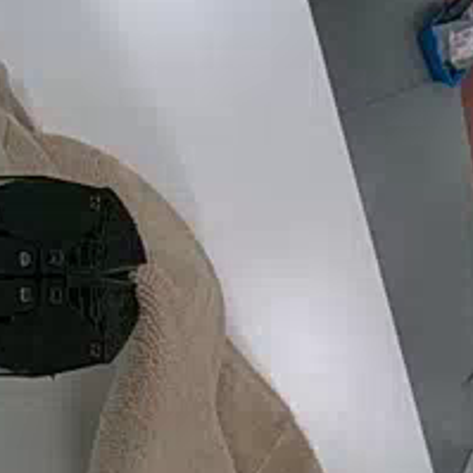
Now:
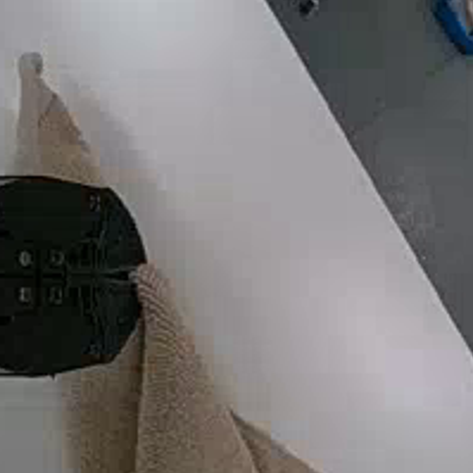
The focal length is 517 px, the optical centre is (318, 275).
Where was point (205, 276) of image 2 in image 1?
[180, 192]
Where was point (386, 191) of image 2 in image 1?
hidden
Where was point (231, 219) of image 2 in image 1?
[217, 146]
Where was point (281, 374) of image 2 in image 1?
[228, 306]
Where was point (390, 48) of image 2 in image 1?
[370, 54]
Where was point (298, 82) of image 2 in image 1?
[306, 37]
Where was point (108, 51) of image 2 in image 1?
out of view
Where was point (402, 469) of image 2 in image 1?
[315, 425]
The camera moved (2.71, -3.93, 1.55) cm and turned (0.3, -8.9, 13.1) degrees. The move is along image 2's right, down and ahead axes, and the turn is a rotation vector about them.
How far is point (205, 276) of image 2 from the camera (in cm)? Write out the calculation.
In image 1: (180, 192)
Lens distortion: small
With the camera's turn undone = (180, 192) rotated by (-0.3, 8.9, -13.1) degrees = (248, 221)
Parallax in y = 221 - 276 = -55 px
Pixels from centre = 221 - 275 = -54 px
Depth = (focal length · move down - pixels from centre · move ahead) / parallax = (517 · (-3.93) - (-54) · 1.55) / (-55) = (-2031.81 - (-83.7)) / (-55) = -1948.11 / (-55) = 35.4 cm
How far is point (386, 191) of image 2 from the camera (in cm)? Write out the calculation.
In image 1: hidden, so can't triangulate
Estimated depth ≈ 155.0 cm
